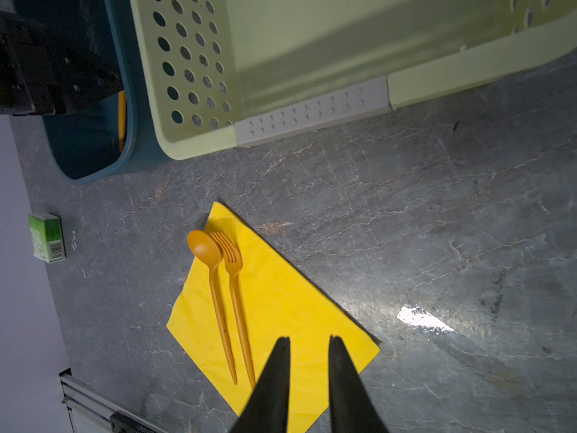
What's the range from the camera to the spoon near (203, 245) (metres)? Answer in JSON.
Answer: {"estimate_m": 0.257}
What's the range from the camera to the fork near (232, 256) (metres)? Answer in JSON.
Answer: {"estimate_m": 0.258}
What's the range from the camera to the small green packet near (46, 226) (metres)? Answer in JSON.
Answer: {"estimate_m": 0.420}
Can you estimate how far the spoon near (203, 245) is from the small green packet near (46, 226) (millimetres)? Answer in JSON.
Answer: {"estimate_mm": 378}
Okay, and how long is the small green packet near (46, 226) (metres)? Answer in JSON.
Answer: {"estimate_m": 0.080}
